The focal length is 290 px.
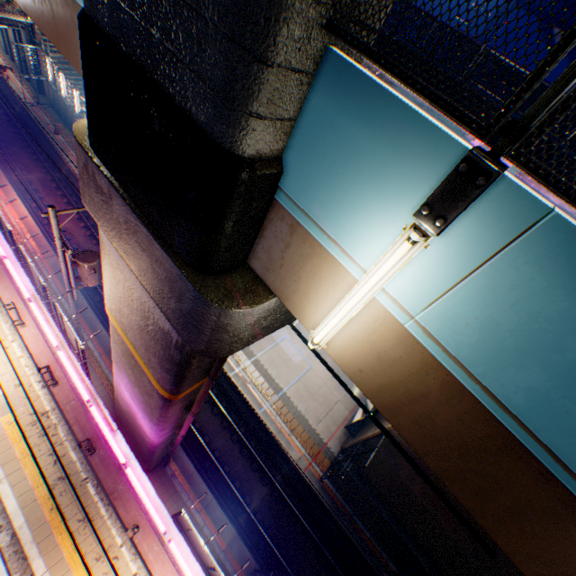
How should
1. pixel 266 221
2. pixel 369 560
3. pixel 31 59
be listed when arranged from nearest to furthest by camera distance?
1. pixel 266 221
2. pixel 369 560
3. pixel 31 59

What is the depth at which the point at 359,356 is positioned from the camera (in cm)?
332

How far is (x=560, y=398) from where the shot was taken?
83.9 inches

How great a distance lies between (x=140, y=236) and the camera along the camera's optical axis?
4.11 m

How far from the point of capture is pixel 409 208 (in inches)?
92.5

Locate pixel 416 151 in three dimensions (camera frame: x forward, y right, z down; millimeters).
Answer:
(2178, 970, -1031)

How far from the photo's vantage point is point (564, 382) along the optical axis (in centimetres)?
208

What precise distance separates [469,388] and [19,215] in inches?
1084

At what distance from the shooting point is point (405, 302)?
2670mm

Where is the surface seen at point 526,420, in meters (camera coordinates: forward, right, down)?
(2.34, 1.94, 1.08)

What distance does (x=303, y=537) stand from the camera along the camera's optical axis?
53.3ft

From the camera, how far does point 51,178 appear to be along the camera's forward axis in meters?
24.6

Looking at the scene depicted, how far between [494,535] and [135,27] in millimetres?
6227

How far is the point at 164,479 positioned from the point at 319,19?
711 inches

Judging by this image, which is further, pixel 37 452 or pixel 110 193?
pixel 37 452

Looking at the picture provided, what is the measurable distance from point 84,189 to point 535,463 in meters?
6.97

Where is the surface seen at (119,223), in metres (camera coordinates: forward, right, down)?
(4.48, -2.62, -1.00)

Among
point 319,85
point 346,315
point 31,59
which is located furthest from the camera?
point 31,59

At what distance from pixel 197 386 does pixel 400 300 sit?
6.67m

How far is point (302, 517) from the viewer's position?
650 inches

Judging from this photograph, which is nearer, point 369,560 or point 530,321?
point 530,321

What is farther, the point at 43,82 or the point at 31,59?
the point at 43,82

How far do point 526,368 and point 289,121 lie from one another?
287cm
